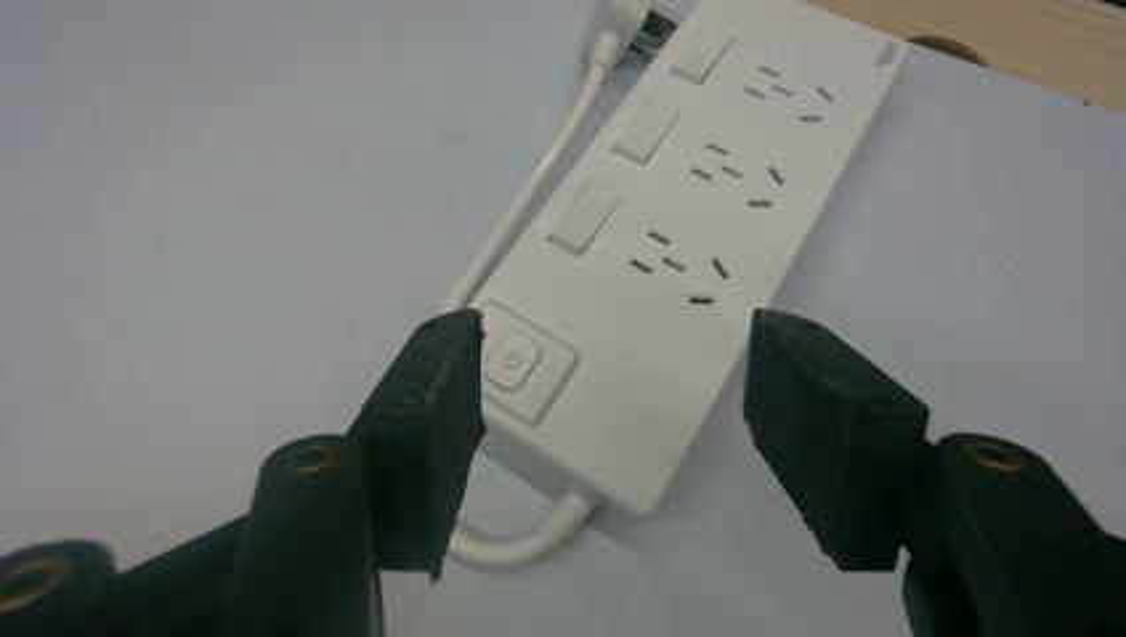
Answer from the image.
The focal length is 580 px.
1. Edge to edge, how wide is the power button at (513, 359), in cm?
1.4 cm
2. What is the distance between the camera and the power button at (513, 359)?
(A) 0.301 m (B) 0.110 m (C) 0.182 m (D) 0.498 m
(C) 0.182 m
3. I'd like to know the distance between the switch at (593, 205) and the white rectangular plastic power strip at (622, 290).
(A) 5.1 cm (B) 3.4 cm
(B) 3.4 cm
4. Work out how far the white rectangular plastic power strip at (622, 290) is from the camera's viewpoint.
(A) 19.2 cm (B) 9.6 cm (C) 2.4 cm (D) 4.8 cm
(A) 19.2 cm
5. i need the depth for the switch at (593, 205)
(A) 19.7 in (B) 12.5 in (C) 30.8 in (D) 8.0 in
(D) 8.0 in
